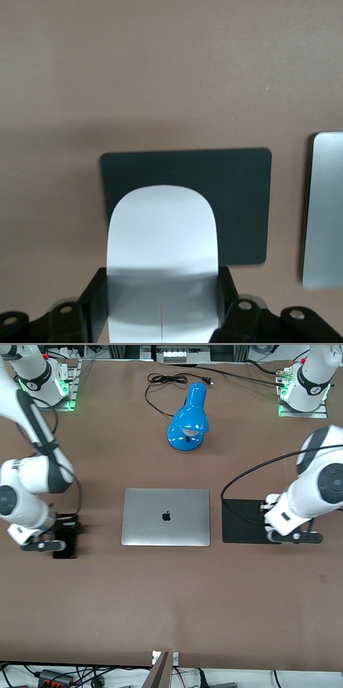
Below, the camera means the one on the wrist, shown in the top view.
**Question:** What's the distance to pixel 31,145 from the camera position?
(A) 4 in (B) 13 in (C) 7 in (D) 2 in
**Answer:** B

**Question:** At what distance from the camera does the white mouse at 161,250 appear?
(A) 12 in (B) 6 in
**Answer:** B

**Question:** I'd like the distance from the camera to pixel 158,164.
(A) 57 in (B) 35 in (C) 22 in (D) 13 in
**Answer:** D

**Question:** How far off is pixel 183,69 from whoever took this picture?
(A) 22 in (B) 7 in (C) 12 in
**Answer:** C

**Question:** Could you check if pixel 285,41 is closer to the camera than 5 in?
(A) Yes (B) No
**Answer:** B

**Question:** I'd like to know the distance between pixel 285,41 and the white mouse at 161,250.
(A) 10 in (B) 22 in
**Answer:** A

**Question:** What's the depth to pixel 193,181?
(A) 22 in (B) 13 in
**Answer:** B

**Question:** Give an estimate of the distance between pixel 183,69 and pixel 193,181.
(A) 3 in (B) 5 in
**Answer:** B

